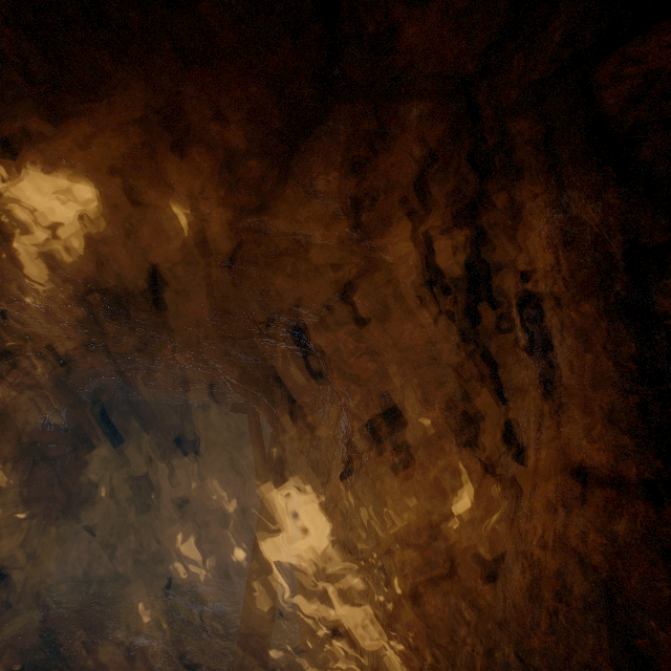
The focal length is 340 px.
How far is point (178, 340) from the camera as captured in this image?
421 cm

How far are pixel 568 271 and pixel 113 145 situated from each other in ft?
7.05

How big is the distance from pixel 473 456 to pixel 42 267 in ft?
12.3

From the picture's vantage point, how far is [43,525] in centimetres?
698

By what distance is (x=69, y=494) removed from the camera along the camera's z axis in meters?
7.59

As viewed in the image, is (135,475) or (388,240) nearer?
(388,240)

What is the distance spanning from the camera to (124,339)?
4.48 m

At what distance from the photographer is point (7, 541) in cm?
581

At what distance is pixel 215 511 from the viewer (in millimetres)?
9797

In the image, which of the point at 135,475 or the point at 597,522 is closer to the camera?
the point at 597,522

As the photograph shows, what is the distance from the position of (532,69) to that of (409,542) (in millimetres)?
2573

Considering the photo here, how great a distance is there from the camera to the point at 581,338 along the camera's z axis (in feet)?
4.95

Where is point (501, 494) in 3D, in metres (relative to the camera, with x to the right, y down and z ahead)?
(0.97, 0.93, 1.96)

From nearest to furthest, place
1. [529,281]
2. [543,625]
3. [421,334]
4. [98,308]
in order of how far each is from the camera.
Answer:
[543,625] → [529,281] → [421,334] → [98,308]

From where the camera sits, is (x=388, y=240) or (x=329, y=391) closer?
(x=388, y=240)

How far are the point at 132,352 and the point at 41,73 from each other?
173 inches

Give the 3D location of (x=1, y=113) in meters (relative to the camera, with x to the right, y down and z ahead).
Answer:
(-1.41, -0.93, 1.41)

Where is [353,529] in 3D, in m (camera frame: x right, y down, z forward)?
(0.18, 1.88, 3.24)

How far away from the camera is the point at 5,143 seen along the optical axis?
156 cm

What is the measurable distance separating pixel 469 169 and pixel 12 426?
6756 mm

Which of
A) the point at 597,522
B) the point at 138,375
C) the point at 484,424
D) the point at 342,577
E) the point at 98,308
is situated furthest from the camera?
the point at 138,375

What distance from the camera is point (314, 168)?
5.23 ft

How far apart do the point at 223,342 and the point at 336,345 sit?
1627 mm
